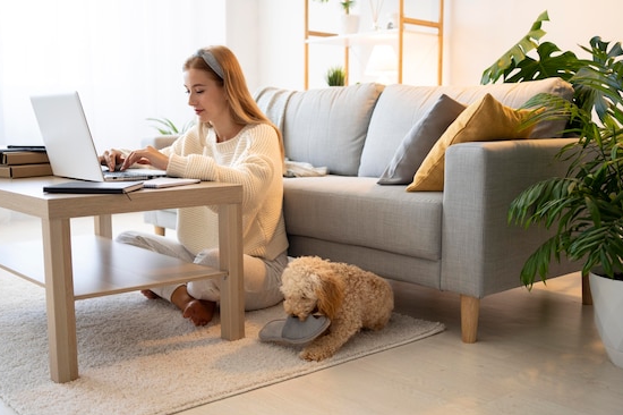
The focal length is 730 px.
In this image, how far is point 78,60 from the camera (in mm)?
4748

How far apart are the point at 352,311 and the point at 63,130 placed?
0.95 metres

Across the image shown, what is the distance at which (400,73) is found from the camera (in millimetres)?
4027

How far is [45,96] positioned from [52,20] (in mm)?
2852

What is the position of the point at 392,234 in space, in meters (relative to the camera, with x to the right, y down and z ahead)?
(0.25, 0.08, 2.24)

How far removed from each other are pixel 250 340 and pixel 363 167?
1.17 meters

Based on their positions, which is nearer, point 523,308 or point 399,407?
point 399,407

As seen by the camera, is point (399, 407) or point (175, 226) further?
point (175, 226)

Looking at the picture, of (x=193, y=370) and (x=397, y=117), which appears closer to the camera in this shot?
(x=193, y=370)

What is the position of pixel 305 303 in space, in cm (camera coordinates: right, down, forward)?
(-2, 25, 189)

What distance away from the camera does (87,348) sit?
2002mm

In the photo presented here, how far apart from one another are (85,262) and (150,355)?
390mm

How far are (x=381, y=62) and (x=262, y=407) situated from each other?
119 inches

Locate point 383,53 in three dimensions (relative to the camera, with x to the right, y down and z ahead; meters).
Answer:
(0.42, -0.91, 4.30)

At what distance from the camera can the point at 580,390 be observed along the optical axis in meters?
1.74

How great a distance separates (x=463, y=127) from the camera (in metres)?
2.17

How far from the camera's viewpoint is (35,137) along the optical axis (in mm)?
4592

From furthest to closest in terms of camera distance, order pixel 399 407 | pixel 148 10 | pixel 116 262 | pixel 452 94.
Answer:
pixel 148 10
pixel 452 94
pixel 116 262
pixel 399 407

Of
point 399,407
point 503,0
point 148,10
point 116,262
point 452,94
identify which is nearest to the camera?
point 399,407

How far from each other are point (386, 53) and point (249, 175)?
7.77ft

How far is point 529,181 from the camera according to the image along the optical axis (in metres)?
2.14

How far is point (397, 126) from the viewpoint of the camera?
9.60ft

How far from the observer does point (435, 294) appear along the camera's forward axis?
2.72 metres
